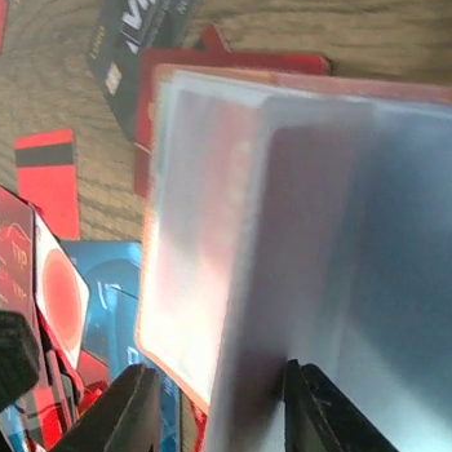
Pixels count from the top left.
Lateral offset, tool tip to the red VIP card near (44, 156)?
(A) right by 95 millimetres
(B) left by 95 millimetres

(B)

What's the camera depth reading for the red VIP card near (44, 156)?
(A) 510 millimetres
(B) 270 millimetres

(B)

